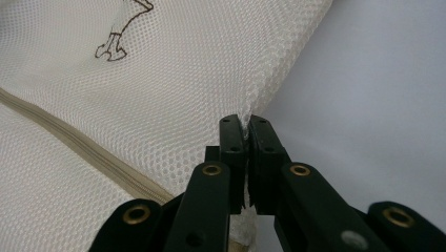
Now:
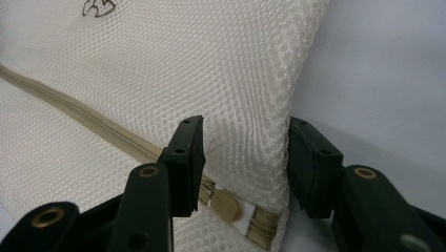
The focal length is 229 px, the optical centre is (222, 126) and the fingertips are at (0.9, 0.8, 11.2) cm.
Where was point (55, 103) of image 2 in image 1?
[49, 126]
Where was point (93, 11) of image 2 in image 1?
[106, 55]
